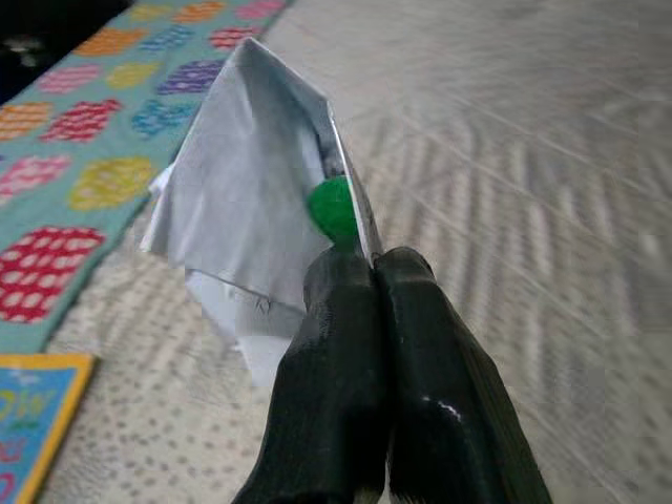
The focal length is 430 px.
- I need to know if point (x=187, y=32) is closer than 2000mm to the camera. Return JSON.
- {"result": true}
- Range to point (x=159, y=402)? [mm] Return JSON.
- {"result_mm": 398}
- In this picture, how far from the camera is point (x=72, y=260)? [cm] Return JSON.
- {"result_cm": 54.7}
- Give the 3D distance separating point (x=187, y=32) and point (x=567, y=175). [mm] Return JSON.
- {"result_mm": 917}
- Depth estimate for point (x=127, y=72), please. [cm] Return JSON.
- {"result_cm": 91.7}
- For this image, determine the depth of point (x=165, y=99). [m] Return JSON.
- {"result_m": 0.812}
